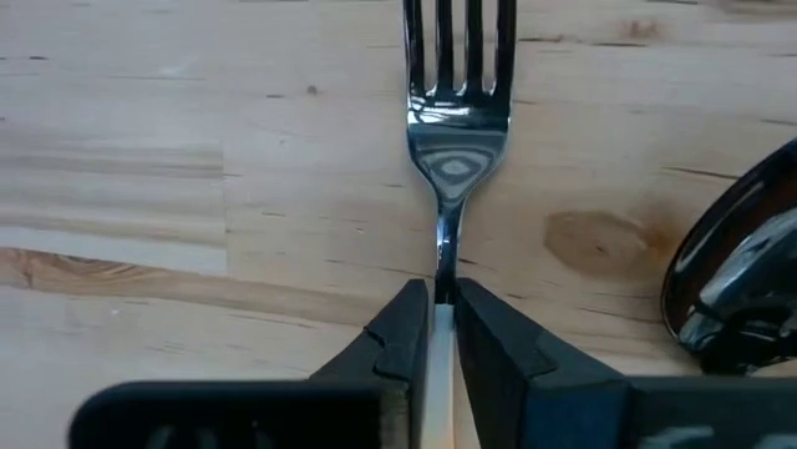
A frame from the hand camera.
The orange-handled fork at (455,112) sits 1.9 inches from the gripper's fingertips.
